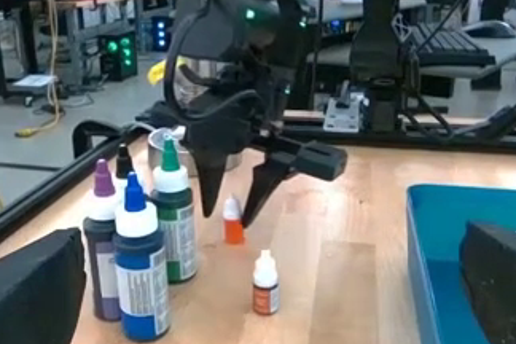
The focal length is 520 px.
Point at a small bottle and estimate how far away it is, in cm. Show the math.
Pixel: (265, 276)
Endpoints: (265, 250), (265, 314)
Span in the image = 314 - 250 = 64 px
True span ~ 4.6 cm
Depth = focal length * true span / span in the image = 520 * 4.6 / 64 = 37.4 cm
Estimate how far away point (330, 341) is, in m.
0.351
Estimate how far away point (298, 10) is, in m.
0.401
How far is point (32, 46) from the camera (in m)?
3.792
